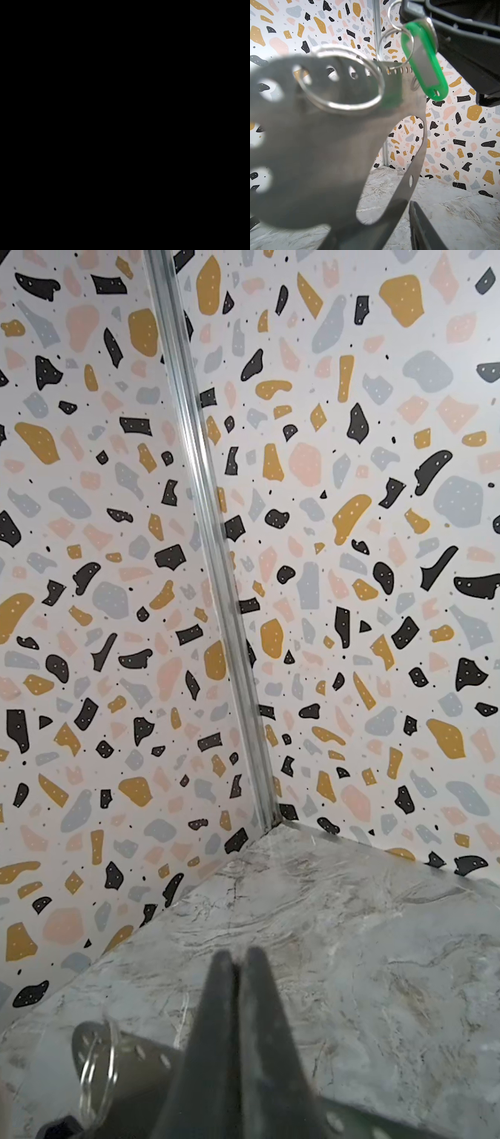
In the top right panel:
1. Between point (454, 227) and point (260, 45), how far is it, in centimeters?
approximately 80.7 centimeters
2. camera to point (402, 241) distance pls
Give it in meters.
approximately 0.354 meters
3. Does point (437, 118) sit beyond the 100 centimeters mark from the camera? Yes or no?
no
